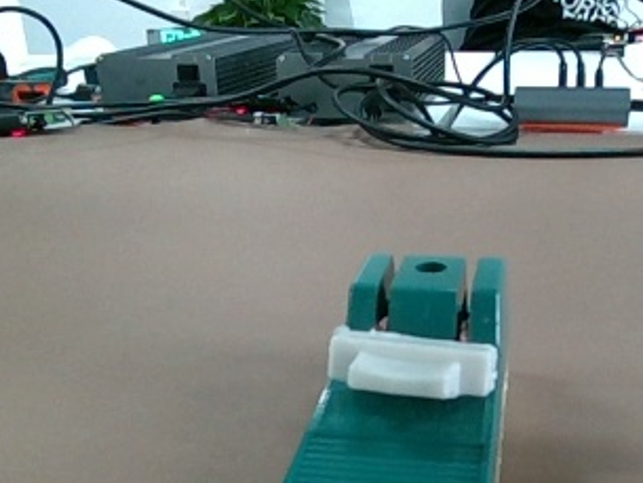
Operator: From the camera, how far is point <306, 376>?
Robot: 27.5 cm
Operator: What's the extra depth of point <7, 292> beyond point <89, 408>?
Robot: 10.7 cm
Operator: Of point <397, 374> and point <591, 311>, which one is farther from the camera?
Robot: point <591, 311>
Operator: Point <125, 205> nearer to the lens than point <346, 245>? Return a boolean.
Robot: false
